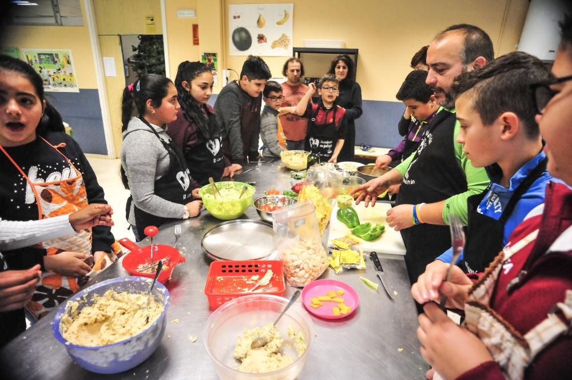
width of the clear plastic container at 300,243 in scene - 14.1 cm
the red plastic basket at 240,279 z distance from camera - 108.8 cm
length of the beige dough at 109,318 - 25.5 cm
